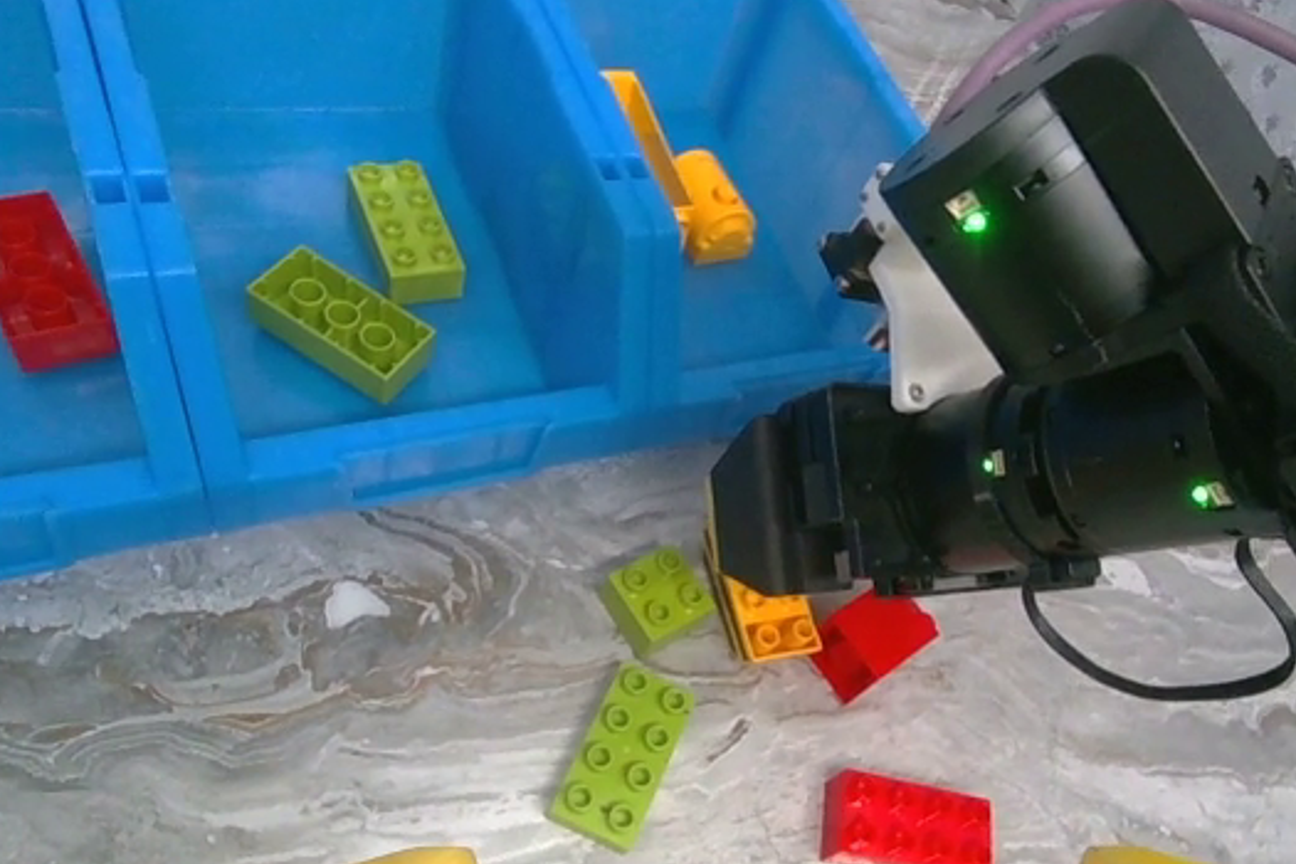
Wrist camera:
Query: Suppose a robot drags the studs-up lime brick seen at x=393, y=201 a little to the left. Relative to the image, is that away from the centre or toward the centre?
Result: Away from the centre.
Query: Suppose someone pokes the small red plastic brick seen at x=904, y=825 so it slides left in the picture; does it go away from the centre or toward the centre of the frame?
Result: Toward the centre.
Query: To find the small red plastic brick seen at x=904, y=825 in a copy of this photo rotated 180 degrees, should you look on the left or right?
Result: Left.
